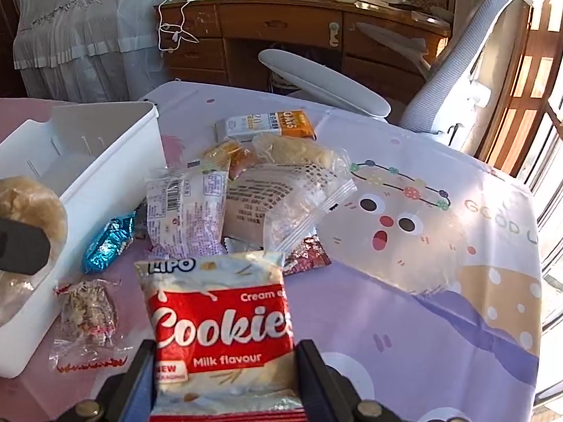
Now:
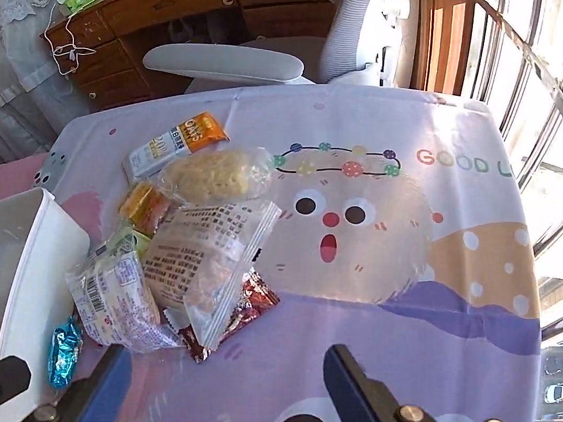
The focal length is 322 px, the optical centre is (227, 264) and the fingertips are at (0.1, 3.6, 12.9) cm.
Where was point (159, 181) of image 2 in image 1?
[249, 144]
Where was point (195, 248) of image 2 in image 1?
[285, 183]
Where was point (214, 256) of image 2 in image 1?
[300, 194]
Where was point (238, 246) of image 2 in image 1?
[320, 195]
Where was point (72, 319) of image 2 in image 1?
[134, 215]
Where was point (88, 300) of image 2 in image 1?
[164, 198]
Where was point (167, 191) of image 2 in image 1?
[259, 150]
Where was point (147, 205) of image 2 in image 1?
[234, 158]
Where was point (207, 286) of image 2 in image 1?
[289, 212]
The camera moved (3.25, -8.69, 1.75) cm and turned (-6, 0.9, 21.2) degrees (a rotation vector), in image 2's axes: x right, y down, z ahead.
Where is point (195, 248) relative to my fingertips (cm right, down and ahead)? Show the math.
In image 1: (285, 183)
Lens distortion: small
With the camera's turn undone = (285, 183) rotated by (6, -0.9, -21.2) degrees = (241, 132)
Parallax in y = 132 - 248 = -116 px
Pixels from centre = 132 - 264 = -132 px
Depth = (focal length × move down - pixels from centre × move ahead) / parallax = (322 × (-8.69) - (-132) × 1.75) / (-116) = (-2798.18 - (-231)) / (-116) = -2567.18 / (-116) = 22.1 cm
Right of the camera = (x - centre x) × depth / focal length = (195 - 227) × 22.1 / 322 = -2.2 cm
Down from the camera = (y - centre y) × depth / focal length = (248 - 264) × 22.1 / 322 = -1.1 cm
Offset = (right, down, depth) - fingertips = (-2.2, -1.1, 22.1) - (0.1, 3.6, 12.9) = (-2.3, -4.7, 9.2) cm
Between the fingers? no
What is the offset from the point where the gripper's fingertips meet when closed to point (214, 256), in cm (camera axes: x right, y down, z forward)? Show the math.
In image 1: (300, 194)
Lens distortion: small
With the camera's turn undone = (300, 194) rotated by (6, -0.9, -21.2) degrees = (260, 137)
Parallax in y = 137 - 256 = -119 px
Pixels from centre = 137 - 264 = -127 px
Depth = (focal length × move down - pixels from centre × move ahead) / parallax = (322 × (-8.69) - (-127) × 1.75) / (-119) = (-2798.18 - (-222.25)) / (-119) = -2575.93 / (-119) = 21.6 cm
Right of the camera = (x - centre x) × depth / focal length = (214 - 227) × 21.6 / 322 = -0.9 cm
Down from the camera = (y - centre y) × depth / focal length = (256 - 264) × 21.6 / 322 = -0.5 cm
Offset = (right, down, depth) - fingertips = (-0.9, -0.5, 21.6) - (0.1, 3.6, 12.9) = (-1.0, -4.1, 8.7) cm
Between the fingers? no
